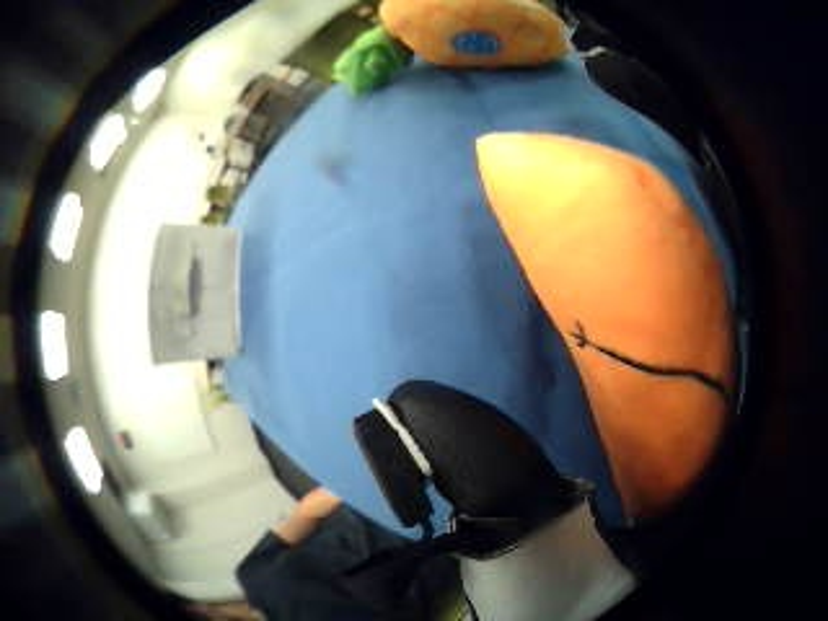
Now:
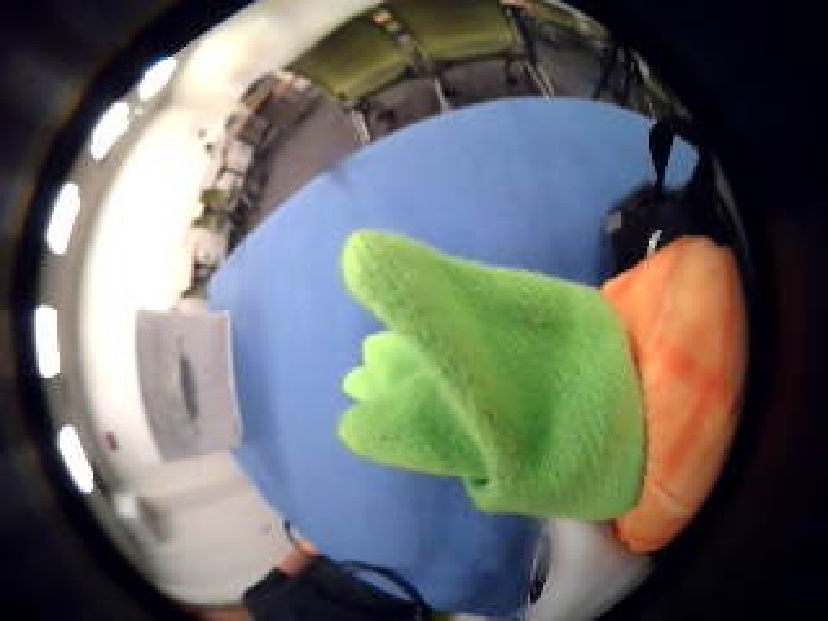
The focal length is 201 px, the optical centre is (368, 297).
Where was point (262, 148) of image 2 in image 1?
[263, 146]
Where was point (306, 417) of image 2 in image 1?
[296, 240]
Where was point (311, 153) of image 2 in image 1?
hidden
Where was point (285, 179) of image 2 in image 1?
hidden
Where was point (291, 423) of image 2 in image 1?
[282, 263]
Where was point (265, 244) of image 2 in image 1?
[273, 157]
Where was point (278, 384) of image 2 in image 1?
[275, 238]
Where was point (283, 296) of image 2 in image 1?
[286, 171]
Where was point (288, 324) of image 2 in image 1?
[288, 184]
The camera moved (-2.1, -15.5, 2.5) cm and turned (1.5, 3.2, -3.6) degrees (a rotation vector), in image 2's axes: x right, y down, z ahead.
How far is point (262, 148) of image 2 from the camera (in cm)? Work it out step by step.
In image 1: (263, 146)
Lens distortion: too large to triangulate
Estimated depth ≈ 253.9 cm
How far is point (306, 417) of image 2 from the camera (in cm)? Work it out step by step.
In image 1: (296, 240)
Lens distortion: too large to triangulate
Estimated depth ≈ 14.9 cm
